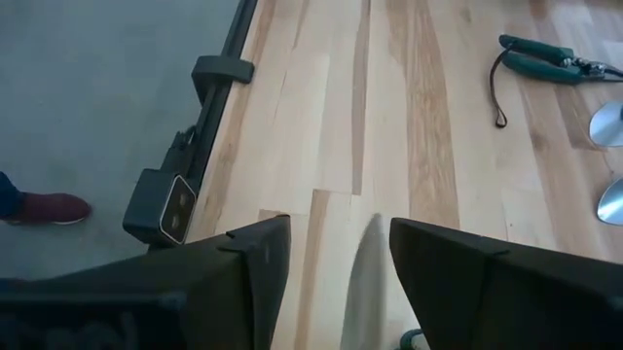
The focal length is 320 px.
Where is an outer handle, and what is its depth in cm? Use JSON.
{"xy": [555, 53], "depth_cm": 37.3}
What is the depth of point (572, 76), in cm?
36.3
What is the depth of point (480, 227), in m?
0.28
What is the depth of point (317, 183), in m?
0.29
